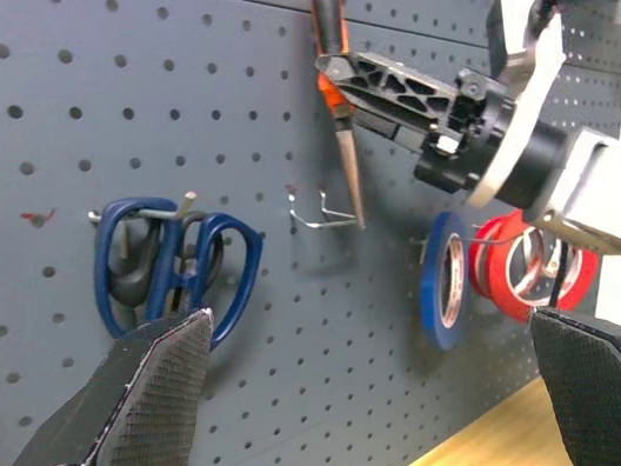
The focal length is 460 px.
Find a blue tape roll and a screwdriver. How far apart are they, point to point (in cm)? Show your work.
Blue tape roll: pixel (438, 294), depth ≈ 36.3 cm
Screwdriver: pixel (331, 30), depth ≈ 24.2 cm
Difference in the image plane ≈ 16.6 cm
Depth difference = 36.3 − 24.2 = 12.1 cm
Distance = √(difference in the image plane² + depth difference²) = √(16.6² + 12.1²) = 20.5 cm
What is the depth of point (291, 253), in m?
0.308
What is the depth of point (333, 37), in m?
0.244
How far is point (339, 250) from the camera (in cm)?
33.4
